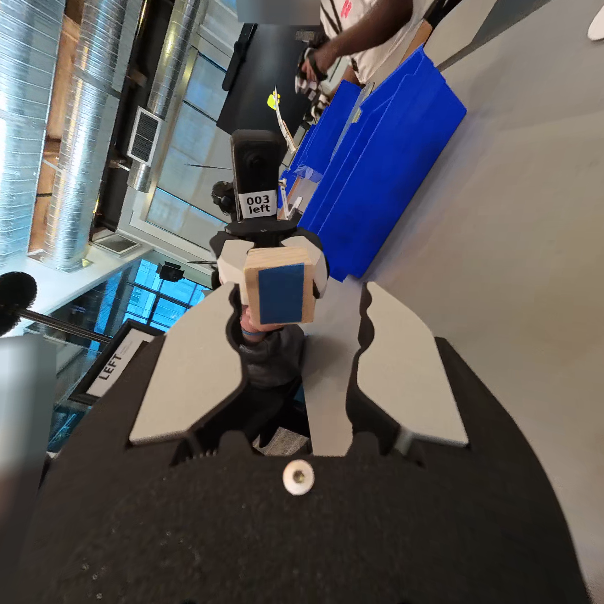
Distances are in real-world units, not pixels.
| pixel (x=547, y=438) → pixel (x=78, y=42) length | 154.2 in. |
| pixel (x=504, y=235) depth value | 8.5 in. |
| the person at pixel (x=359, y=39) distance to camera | 30.6 in. |
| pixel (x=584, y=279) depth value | 6.1 in. |
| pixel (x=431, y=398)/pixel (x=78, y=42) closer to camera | Pixel (x=431, y=398). |
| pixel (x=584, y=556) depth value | 4.4 in. |
